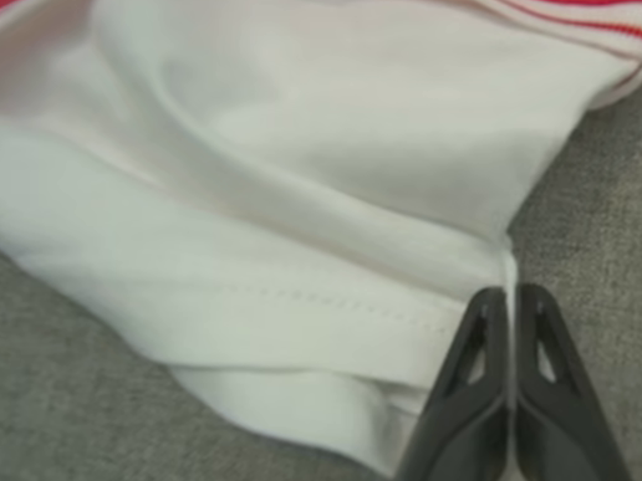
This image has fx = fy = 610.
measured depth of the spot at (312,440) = 9.7 centimeters
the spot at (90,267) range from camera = 12.0 centimeters
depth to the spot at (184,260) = 11.4 centimeters
